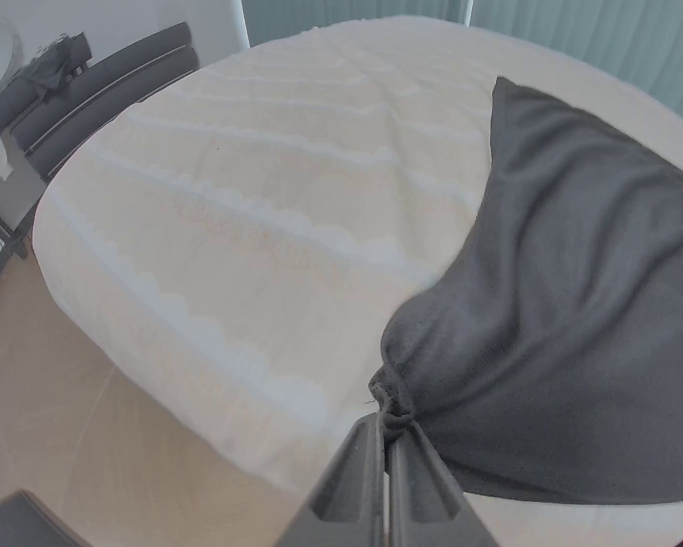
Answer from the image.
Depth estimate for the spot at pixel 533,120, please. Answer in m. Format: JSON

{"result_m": 0.189}

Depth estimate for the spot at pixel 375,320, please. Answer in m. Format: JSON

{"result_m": 0.114}

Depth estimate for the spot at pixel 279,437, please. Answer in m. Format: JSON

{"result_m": 0.098}

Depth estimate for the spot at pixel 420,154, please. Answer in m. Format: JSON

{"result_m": 0.181}

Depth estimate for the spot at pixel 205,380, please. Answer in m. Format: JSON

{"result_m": 0.113}

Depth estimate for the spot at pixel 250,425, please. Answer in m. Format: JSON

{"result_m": 0.102}

